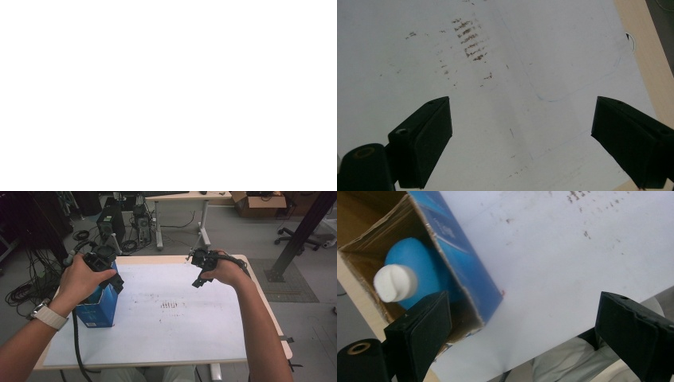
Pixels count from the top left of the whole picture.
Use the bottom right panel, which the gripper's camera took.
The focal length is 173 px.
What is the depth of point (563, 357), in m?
0.46
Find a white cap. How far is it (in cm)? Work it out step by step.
Location: (396, 283)
Edges: (395, 264), (395, 301)
Apparent size = 301 − 264 = 37 px
Physical size ≈ 3.2 cm
Distance = focal length × physical size / apparent size = 173 × 3.2 / 37 = 15.0 cm
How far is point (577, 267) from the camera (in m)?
0.32
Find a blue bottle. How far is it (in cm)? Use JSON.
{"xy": [424, 265], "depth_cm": 17.4}
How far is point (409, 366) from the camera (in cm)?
6.3
